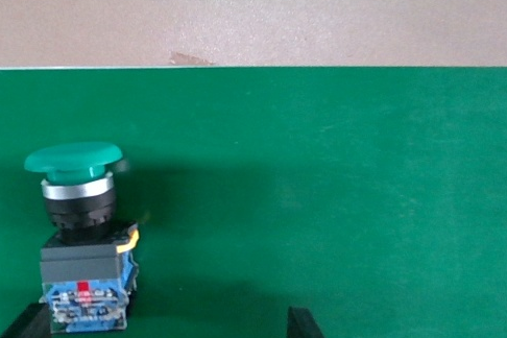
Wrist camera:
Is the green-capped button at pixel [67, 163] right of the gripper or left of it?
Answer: From what I can see, left.
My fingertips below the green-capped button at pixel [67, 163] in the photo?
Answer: Yes.
